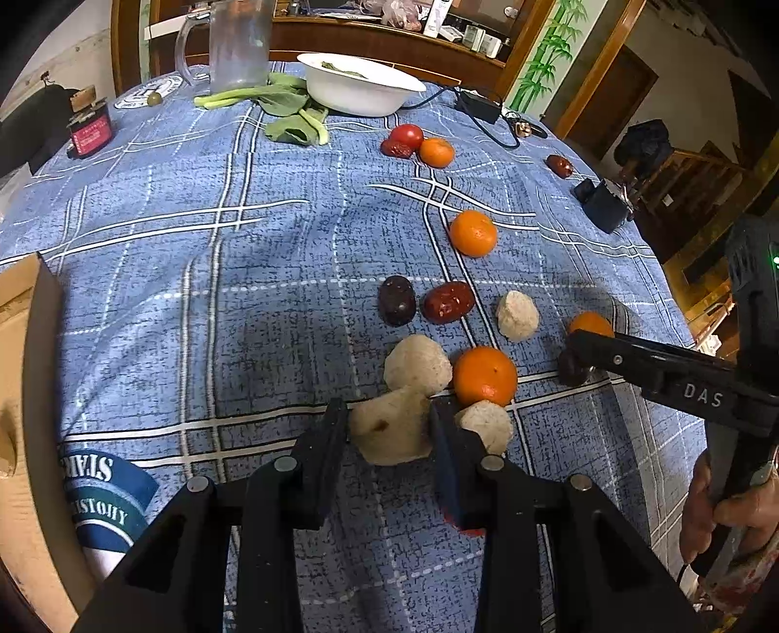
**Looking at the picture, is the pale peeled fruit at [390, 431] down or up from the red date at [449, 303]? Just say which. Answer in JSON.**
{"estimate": "down"}

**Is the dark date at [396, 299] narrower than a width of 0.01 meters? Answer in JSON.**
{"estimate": false}

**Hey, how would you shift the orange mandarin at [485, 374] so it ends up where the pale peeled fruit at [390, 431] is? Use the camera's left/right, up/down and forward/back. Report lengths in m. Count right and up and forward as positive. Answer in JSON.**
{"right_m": -0.044, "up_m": -0.017, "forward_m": -0.026}

